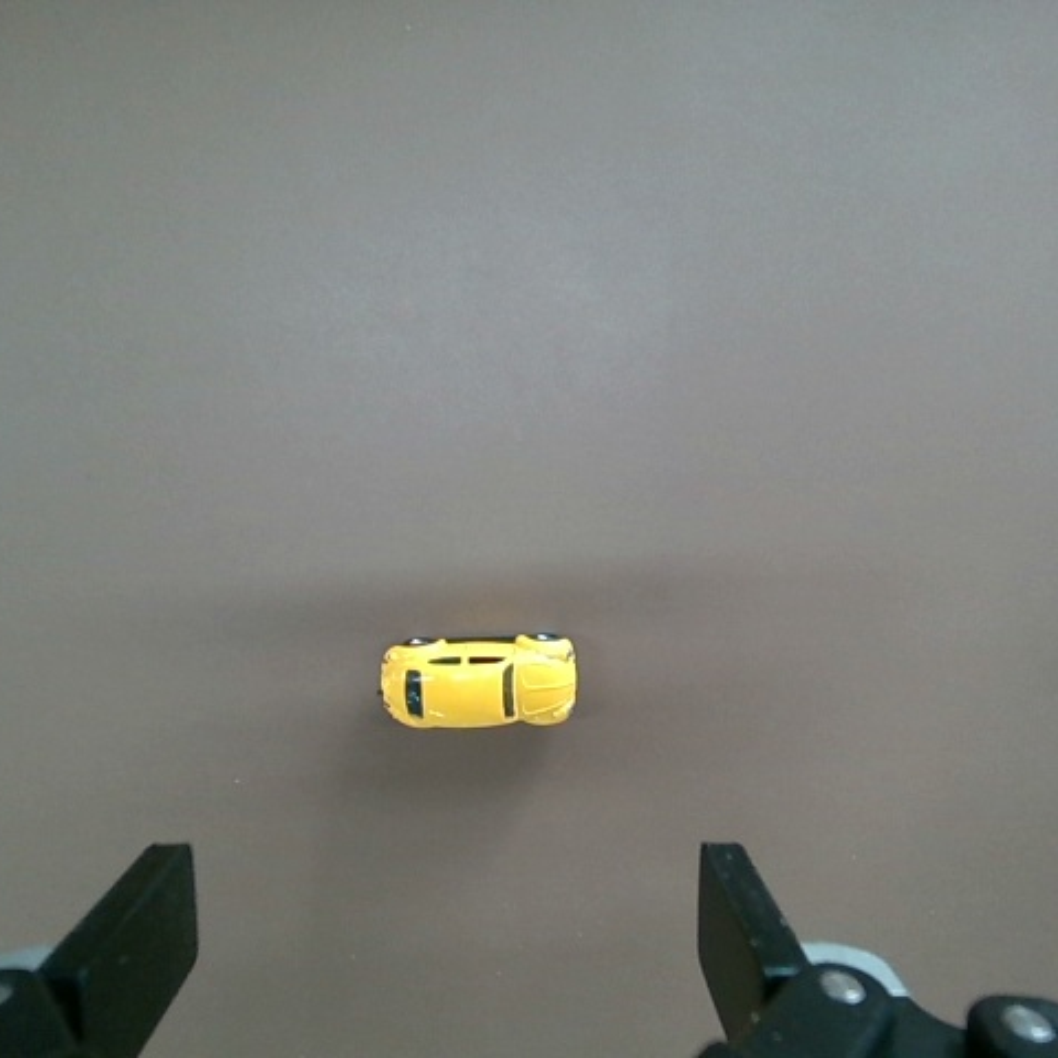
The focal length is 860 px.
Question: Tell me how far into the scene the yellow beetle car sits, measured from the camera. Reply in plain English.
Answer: Close to 43.8cm.

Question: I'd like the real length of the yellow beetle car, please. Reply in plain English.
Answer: around 10.4cm

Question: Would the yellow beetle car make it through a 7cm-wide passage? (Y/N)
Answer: Y

